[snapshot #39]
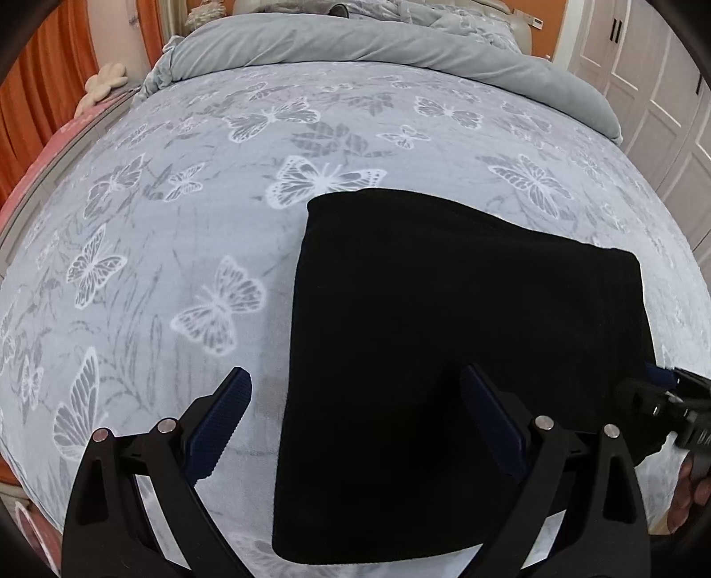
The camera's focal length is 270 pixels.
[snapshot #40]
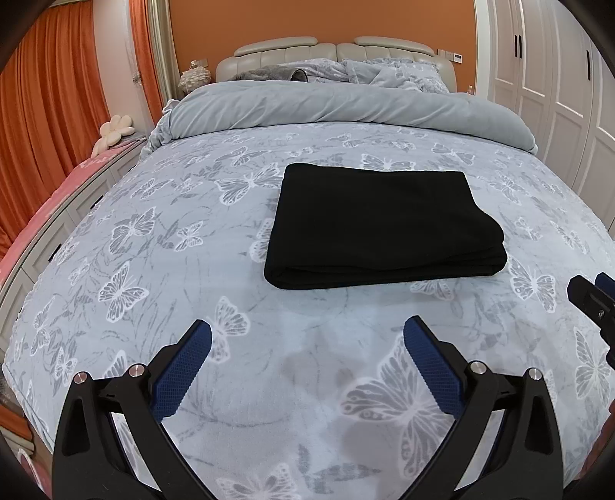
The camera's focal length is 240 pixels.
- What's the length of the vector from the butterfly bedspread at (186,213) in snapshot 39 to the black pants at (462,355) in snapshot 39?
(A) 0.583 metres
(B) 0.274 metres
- B
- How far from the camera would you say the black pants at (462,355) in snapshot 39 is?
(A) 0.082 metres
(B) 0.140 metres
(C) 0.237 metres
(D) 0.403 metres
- B
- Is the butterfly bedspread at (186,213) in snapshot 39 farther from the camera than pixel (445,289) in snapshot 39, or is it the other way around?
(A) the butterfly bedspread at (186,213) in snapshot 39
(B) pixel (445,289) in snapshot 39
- A
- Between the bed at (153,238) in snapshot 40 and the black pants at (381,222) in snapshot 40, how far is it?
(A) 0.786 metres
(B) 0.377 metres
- B
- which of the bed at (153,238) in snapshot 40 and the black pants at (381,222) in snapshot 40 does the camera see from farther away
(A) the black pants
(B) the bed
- B
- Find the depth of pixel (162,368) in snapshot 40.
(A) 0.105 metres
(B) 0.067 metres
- B
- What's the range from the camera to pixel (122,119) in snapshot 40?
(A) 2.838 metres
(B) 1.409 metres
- B
